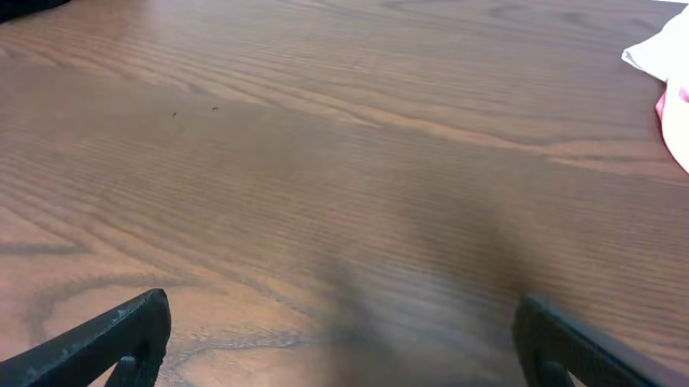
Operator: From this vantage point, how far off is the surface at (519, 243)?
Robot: 0.238 m
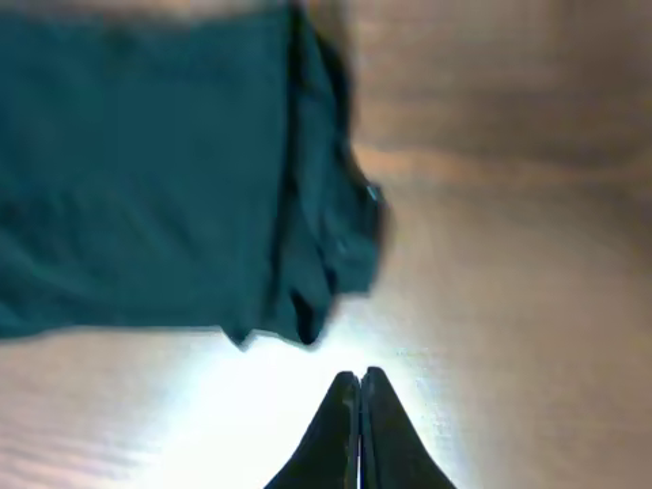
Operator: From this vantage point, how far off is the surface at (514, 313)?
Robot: 0.212 m
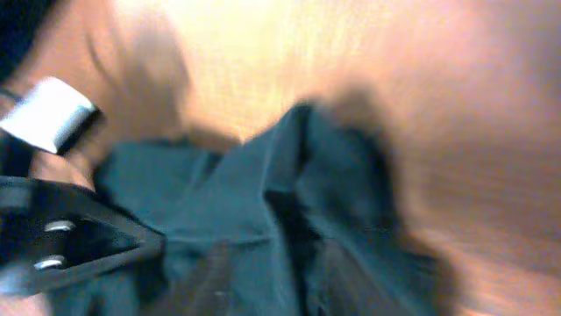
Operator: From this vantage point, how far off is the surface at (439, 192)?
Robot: 0.164 m
